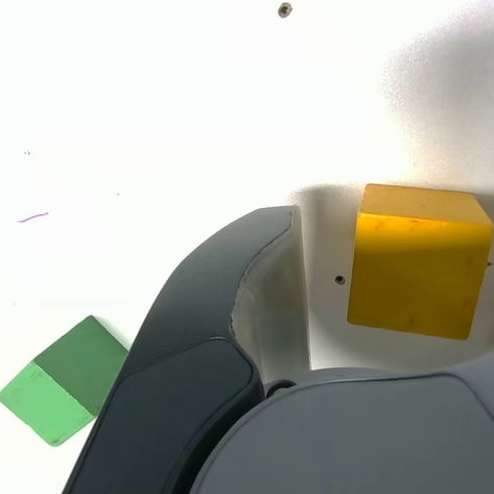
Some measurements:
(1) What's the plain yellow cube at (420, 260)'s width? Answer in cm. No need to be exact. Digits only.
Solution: 4
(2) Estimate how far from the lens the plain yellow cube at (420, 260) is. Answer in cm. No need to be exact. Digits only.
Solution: 13
